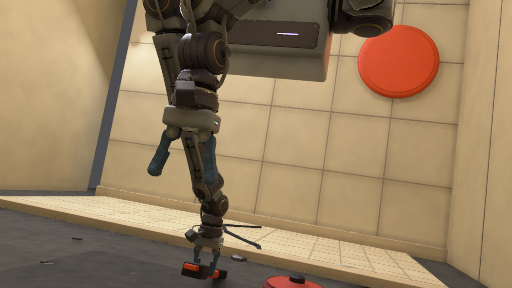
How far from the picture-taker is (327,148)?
261.7 centimetres

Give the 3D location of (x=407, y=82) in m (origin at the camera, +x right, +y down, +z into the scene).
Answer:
(1.097, -0.445, 2.512)

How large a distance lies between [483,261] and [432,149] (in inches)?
35.12

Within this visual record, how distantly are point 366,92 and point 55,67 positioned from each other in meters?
2.44

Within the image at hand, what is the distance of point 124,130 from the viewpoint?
3028mm

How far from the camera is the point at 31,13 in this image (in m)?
2.50

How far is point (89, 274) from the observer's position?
3.120ft

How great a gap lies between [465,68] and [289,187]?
1.51 metres

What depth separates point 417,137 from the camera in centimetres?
248.6

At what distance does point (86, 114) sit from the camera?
3155 mm

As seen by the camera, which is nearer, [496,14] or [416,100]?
[496,14]

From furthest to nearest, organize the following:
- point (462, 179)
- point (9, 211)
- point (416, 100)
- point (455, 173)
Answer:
point (416, 100) > point (455, 173) > point (462, 179) > point (9, 211)

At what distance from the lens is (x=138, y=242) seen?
1.47 m

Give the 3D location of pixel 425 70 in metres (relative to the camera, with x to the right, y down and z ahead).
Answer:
(1.219, -0.529, 2.496)

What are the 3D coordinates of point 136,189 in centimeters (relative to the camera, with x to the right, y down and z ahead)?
(-100.6, 38.3, 292.0)

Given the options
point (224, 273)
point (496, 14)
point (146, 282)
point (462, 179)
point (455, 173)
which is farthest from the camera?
point (455, 173)

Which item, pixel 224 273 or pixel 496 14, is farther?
pixel 496 14

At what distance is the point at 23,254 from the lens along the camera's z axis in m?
1.06

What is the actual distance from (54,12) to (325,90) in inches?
85.94

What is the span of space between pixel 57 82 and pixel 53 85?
4.7 cm

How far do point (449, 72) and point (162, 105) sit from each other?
7.406ft

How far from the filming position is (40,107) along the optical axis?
2673 millimetres

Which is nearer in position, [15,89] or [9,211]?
[9,211]
